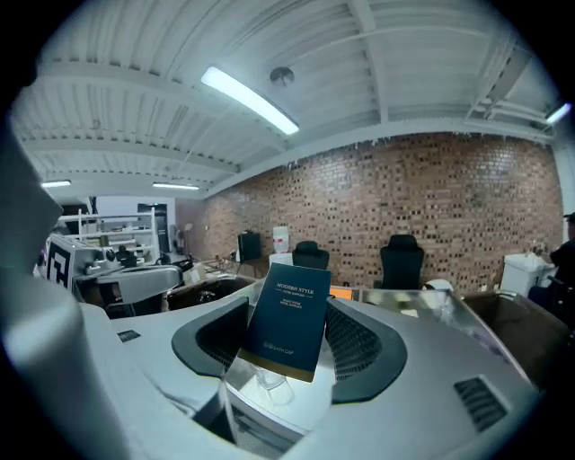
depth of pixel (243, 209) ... 403.6 cm
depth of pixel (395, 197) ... 172.0 cm
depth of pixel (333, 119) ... 203.5 cm
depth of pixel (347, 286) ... 222.4 cm
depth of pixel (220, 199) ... 499.8 cm
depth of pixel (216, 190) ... 502.7 cm
